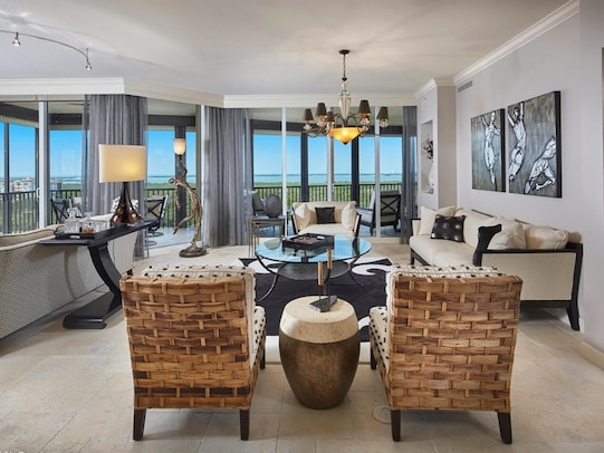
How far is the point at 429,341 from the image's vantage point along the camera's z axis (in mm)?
1900

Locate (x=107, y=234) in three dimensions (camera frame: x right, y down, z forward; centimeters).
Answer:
(-172, 7, 374)

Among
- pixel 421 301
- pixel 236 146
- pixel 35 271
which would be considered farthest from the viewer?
pixel 236 146

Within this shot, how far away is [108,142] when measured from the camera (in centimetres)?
643

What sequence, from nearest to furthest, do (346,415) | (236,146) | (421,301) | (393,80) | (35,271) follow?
(421,301) → (346,415) → (35,271) → (393,80) → (236,146)

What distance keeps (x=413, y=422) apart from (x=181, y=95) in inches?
248

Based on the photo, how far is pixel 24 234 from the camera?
329cm

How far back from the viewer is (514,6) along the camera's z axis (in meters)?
3.55

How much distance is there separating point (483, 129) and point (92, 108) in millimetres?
5582

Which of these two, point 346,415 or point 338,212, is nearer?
point 346,415

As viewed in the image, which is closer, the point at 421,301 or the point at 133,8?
the point at 421,301

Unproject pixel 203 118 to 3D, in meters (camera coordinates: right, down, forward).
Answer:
(-1.77, -1.94, 7.64)

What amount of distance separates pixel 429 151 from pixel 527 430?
5.73 metres

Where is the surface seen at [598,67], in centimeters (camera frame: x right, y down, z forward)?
(190, -102, 270)

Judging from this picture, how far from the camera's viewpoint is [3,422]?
2.22 meters

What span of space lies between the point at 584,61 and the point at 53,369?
4.16 meters

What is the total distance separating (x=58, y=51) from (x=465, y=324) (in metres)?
5.27

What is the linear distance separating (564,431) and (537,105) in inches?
122

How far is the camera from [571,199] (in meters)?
3.66

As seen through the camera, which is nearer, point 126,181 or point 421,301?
point 421,301

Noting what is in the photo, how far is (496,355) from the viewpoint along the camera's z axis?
6.26 feet

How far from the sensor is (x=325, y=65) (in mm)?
5431

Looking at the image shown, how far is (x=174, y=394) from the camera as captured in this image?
2.01 meters
